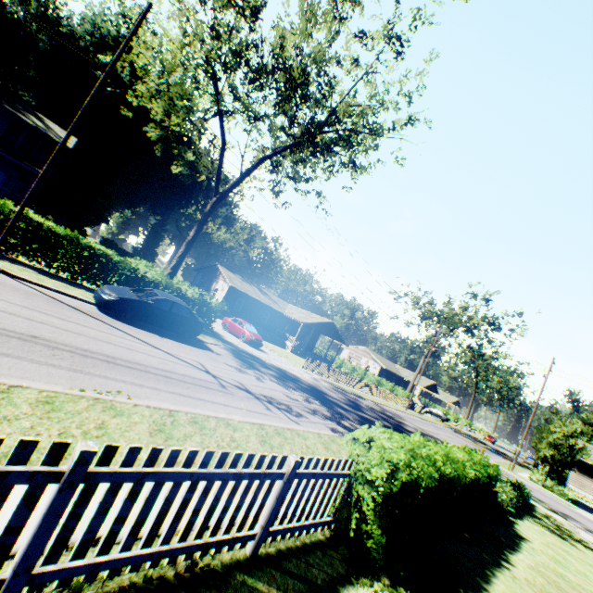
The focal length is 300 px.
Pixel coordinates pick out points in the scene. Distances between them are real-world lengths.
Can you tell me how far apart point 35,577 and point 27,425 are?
235 centimetres

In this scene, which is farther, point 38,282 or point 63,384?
point 38,282

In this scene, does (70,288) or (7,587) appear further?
(70,288)

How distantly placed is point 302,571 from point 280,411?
679cm

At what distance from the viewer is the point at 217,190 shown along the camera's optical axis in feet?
66.4

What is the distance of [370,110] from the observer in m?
18.2

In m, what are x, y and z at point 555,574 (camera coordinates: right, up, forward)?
(7.19, -7.71, 8.23)

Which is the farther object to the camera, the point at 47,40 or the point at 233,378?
the point at 47,40

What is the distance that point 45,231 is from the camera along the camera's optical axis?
13.7 meters

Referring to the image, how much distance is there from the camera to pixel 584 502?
34219 mm

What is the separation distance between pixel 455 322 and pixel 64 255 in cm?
4285

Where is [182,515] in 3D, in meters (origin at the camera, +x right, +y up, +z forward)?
(-1.17, -2.24, 3.03)

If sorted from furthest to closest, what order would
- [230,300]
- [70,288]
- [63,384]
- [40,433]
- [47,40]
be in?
[47,40] → [230,300] → [70,288] → [63,384] → [40,433]

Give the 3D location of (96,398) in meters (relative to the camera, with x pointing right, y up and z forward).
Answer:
(-3.63, -1.86, 5.39)

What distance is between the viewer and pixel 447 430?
40.7 m

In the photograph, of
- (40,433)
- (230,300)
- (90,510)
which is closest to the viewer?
(90,510)

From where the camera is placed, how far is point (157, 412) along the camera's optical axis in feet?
19.6

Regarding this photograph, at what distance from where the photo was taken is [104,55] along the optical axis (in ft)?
134

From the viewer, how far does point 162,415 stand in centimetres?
598

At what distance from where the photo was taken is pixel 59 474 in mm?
2197

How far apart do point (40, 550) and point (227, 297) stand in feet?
121

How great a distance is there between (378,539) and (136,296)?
12.4m

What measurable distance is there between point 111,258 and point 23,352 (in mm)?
11214
